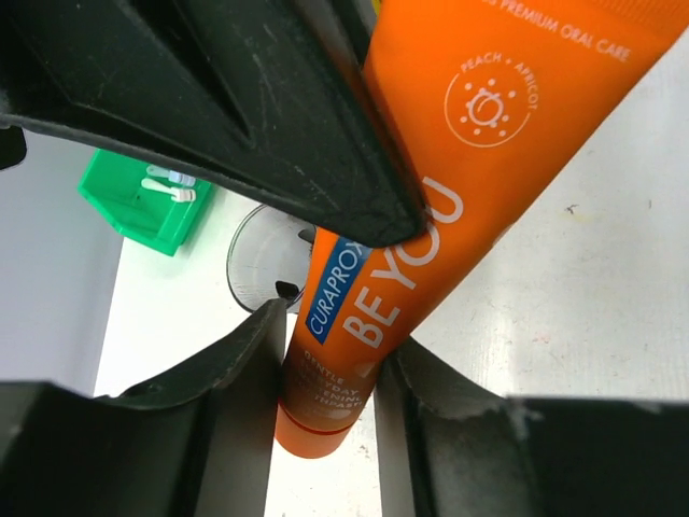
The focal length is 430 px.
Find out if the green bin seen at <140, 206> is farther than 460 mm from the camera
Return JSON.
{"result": true}
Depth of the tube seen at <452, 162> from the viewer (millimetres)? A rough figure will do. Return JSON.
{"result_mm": 75}
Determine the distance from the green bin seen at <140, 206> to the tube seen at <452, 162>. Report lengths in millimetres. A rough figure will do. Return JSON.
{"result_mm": 624}
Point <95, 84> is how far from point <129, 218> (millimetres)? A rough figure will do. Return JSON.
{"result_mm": 520}
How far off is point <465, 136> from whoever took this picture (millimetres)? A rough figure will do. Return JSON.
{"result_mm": 73}
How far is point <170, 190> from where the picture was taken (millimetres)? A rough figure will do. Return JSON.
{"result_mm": 501}
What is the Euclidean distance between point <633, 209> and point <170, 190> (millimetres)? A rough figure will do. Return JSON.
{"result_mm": 462}
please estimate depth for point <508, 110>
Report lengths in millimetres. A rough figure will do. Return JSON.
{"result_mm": 68}
